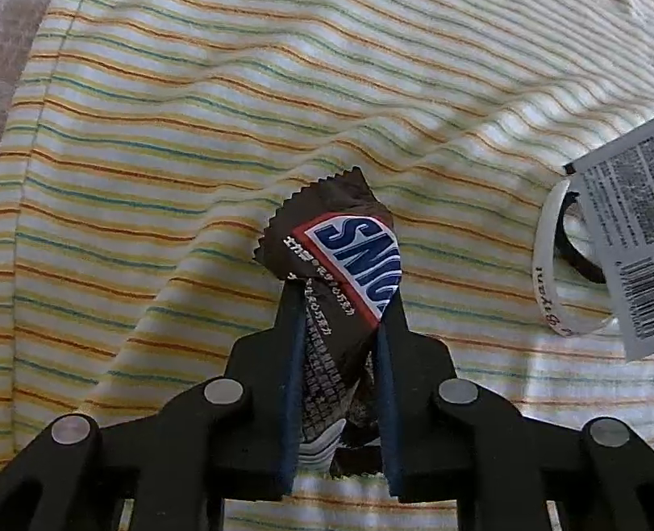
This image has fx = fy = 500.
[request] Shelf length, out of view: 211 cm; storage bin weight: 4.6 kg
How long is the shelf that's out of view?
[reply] The shelf is 211 cm long.
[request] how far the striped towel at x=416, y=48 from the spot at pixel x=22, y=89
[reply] The striped towel at x=416, y=48 and the spot at pixel x=22, y=89 sit about 0.15 metres from each other.
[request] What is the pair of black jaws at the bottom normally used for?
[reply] They are normally used for gripping and picking up objects.
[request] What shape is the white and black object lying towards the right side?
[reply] It is round like a ring, with an open centre.
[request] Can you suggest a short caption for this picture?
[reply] Robot gripper around a crumpled candy wrapper
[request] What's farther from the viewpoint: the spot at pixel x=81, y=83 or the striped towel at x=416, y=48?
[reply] Of the spot at pixel x=81, y=83 and the striped towel at x=416, y=48, the one with the larger depth is the striped towel at x=416, y=48.
